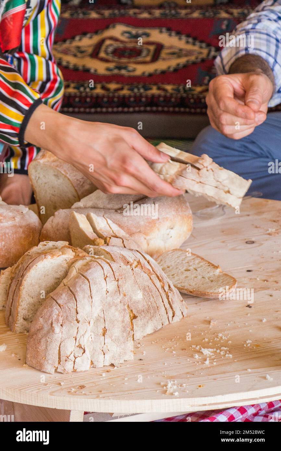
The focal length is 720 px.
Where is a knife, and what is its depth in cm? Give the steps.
Pixel: (183, 162)
Endpoints: (168, 155), (200, 168)
Span in the image = √((200 − 168)² + (168 − 155)²) = 35 px
True span ≈ 4.5 cm
Distance = focal length × true span ÷ span in the image = 720 × 4.5 ÷ 35 = 92.6 cm
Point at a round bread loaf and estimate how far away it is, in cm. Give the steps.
Pixel: (136, 224)
Endpoints: (44, 225), (191, 222)
Span in the image = √((191 − 44)² + (225 − 222)²) = 147 px
True span ≈ 20.3 cm
Distance = focal length × true span ÷ span in the image = 720 × 20.3 ÷ 147 = 99.4 cm
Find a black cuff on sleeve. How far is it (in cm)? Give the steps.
Pixel: (26, 122)
Endpoints: (19, 146), (39, 97)
Span in the image = √((39 − 19)² + (146 − 97)²) = 53 px
True span ≈ 7.2 cm
Distance = focal length × true span ÷ span in the image = 720 × 7.2 ÷ 53 = 97.8 cm
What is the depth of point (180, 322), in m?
0.86
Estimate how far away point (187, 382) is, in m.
0.77
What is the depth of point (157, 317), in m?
0.84
